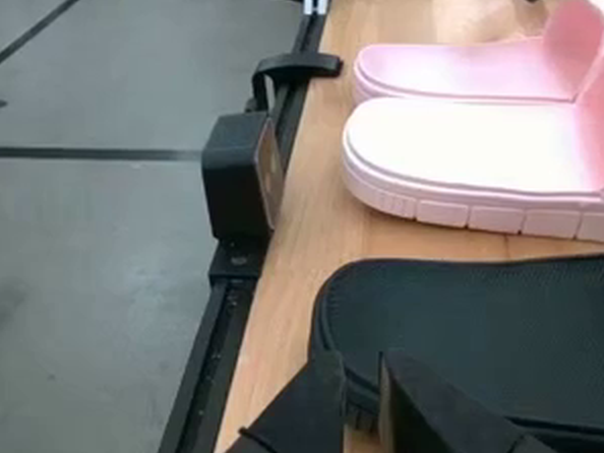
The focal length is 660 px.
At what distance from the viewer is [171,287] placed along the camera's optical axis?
1.590 metres

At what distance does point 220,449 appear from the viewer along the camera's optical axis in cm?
22.8

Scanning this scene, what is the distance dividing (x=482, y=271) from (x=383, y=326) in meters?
0.053

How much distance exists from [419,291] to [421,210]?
7.4 centimetres

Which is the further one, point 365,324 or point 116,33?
point 116,33

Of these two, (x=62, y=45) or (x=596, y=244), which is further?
(x=62, y=45)

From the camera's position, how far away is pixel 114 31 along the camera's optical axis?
3.059m

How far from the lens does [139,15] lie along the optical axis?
3.220 metres

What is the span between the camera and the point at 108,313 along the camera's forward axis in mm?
1525

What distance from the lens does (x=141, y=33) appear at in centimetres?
301.4

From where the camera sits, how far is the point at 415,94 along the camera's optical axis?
0.375 m

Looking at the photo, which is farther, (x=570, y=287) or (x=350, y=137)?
(x=350, y=137)

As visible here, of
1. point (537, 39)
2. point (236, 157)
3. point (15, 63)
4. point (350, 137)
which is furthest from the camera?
point (15, 63)

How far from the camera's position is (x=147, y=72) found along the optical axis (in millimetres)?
2651

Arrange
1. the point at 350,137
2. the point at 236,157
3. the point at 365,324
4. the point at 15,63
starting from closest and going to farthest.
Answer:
1. the point at 365,324
2. the point at 236,157
3. the point at 350,137
4. the point at 15,63

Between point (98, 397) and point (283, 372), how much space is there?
1.183 meters

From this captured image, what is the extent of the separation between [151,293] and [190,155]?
65.0 centimetres

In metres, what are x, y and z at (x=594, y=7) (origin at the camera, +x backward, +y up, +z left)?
(-0.369, 0.121, -0.161)

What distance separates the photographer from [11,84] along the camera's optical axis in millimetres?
2642

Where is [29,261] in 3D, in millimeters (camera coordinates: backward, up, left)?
(-1710, -92, 719)

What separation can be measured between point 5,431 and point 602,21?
1288mm

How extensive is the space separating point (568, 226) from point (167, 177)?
5.876 feet

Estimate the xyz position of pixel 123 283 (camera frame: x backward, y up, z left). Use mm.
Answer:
(-1609, -142, 443)
